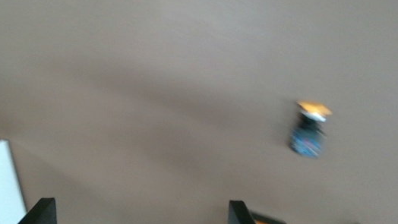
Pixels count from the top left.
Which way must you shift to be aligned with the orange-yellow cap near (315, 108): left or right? right
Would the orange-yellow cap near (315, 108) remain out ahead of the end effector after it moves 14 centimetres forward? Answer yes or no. yes
